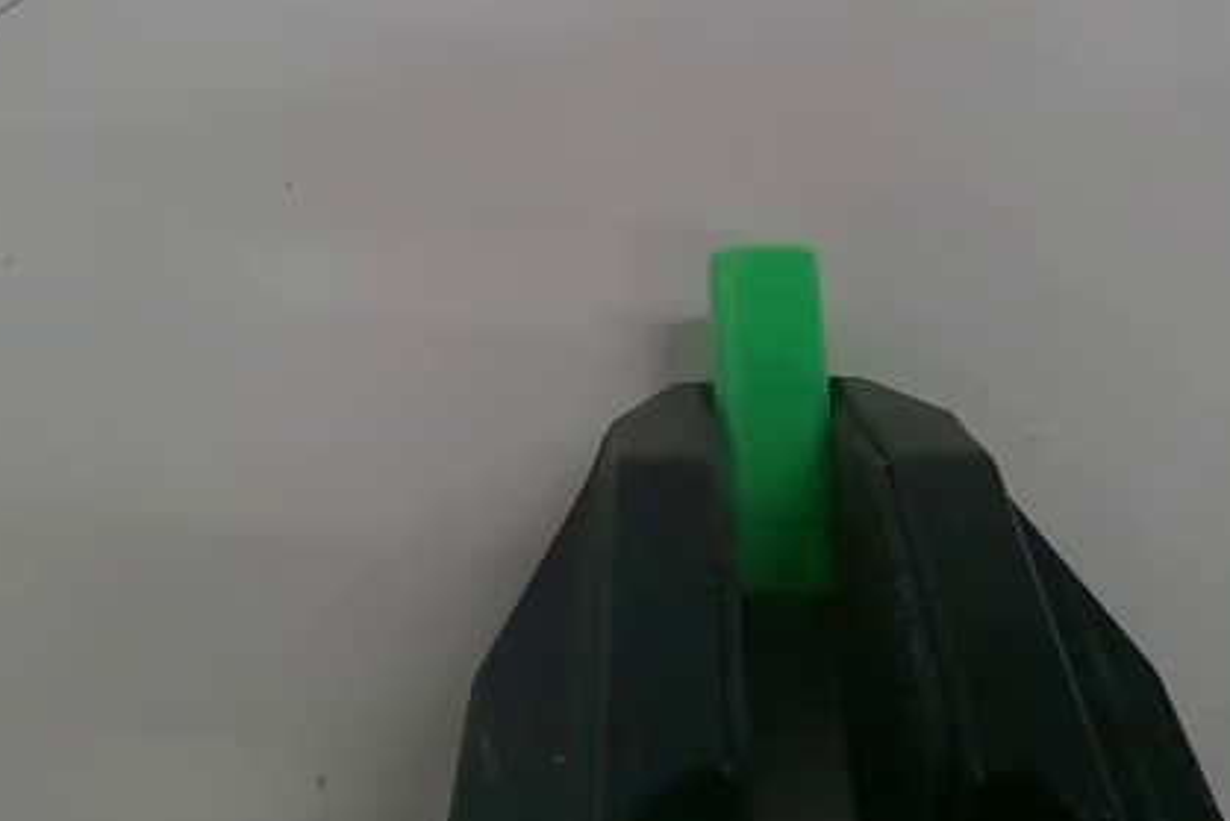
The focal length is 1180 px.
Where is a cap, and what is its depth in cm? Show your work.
Location: (769, 395)
Edges: (761, 247), (784, 593)
Span in the image = sqrt((784 - 761)^2 + (593 - 247)^2) = 347 px
Actual span: about 2.9 cm
Distance from the camera = focal length * actual span / span in the image = 1180 * 2.9 / 347 = 9.9 cm
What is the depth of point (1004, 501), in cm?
7.3
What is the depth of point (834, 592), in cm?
8.6
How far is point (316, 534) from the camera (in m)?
0.101
